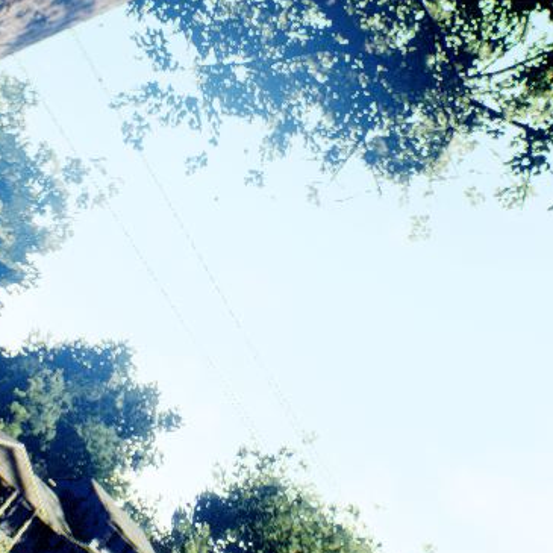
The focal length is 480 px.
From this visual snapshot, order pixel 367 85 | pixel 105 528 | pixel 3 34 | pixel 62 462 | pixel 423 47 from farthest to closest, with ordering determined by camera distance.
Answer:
pixel 62 462 > pixel 105 528 > pixel 367 85 > pixel 423 47 > pixel 3 34

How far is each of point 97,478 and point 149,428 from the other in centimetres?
939

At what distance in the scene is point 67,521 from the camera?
4683cm

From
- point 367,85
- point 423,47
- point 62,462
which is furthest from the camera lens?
point 62,462

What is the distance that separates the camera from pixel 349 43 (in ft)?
30.2

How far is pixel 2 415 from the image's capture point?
54.7 m

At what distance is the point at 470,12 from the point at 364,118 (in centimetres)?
250

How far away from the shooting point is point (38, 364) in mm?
64336

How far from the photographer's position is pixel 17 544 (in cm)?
4122

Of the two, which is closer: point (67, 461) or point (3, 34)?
point (3, 34)

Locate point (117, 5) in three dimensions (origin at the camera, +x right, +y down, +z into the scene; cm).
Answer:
(-125, -214, 348)

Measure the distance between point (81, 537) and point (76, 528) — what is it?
1096mm

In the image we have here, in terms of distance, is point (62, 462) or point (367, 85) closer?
point (367, 85)

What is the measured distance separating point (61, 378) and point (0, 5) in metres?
69.3

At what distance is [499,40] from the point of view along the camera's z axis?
31.5 ft

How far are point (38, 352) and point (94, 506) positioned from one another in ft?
108

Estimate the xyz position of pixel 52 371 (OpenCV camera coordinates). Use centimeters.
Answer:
(-3218, 1347, 6595)

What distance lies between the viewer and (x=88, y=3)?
3162 millimetres

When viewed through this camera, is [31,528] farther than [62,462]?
No

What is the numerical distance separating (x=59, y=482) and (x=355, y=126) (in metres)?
58.5

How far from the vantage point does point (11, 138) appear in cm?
5526

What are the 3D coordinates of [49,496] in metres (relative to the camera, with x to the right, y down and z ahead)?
(-22.79, 21.65, 46.94)

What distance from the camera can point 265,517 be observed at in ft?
151
